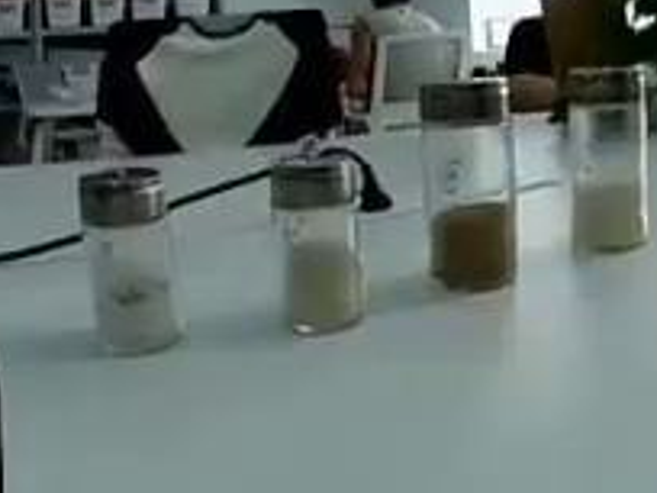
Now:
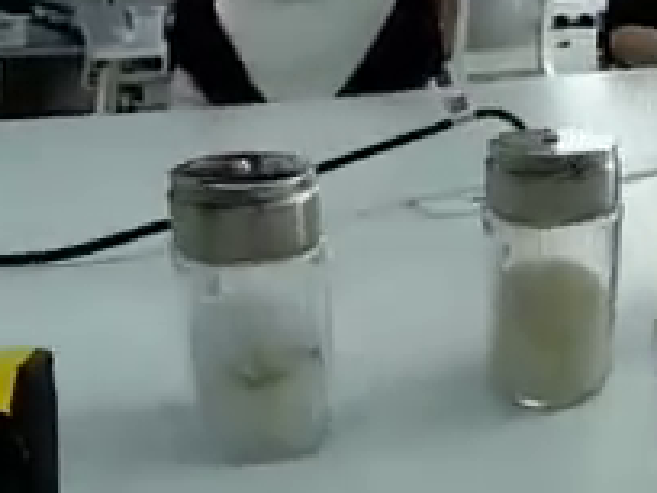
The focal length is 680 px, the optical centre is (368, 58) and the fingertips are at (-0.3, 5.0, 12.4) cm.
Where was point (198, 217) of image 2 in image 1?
[102, 201]
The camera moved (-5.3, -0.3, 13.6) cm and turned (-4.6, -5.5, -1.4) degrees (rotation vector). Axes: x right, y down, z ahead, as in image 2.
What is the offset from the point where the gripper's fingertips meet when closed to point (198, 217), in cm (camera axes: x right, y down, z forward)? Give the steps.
In image 1: (102, 201)
Lens distortion: too large to triangulate
Depth by eye ≈ 17.4 cm
Right of the camera ≈ -4.5 cm
Down from the camera ≈ 4.2 cm
Offset = (right, down, depth) - fingertips = (-4.5, 4.2, 17.4) - (-0.3, 5.0, 12.4) = (-4.2, -0.8, 5.0) cm
Between the fingers? no
